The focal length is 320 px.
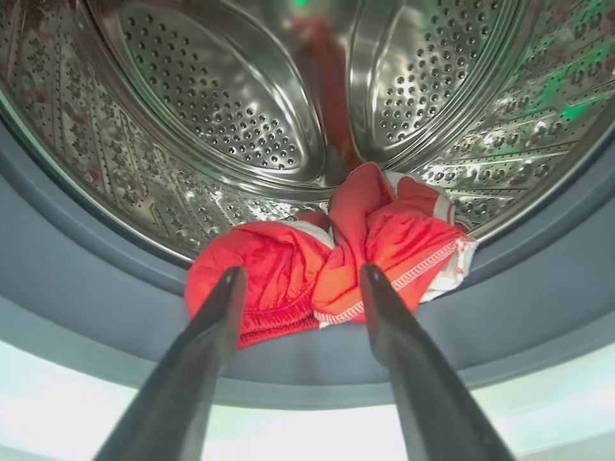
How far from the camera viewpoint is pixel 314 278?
0.194 m

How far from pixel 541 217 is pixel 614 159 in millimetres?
43

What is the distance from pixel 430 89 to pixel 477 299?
28.7 centimetres

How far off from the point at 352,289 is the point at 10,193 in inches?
6.85

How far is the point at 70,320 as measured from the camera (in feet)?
0.428

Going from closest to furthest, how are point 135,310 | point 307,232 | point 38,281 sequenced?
point 38,281
point 135,310
point 307,232

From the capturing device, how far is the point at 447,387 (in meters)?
0.061

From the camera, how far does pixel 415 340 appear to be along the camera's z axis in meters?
0.071

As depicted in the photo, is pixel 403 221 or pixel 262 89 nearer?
pixel 403 221

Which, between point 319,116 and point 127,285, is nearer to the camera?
point 127,285

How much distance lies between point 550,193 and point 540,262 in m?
0.042

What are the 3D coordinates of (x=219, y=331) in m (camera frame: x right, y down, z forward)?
(-0.023, 0.027, 0.083)

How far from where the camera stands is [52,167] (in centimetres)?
15.5

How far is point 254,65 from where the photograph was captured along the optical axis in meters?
0.366

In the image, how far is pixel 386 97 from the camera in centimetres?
38.1

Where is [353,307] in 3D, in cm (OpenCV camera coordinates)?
(2.6, 4.5, 18.2)

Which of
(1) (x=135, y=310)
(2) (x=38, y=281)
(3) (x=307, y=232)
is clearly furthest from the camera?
(3) (x=307, y=232)

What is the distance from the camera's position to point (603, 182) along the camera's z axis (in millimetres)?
146

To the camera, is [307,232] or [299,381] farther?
[307,232]

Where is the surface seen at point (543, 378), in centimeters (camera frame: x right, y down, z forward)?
(12.8, 8.0, 16.8)

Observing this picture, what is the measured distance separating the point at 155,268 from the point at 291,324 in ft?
0.292

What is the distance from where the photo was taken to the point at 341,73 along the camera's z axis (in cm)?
36.8

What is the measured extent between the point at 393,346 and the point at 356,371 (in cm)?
11.2
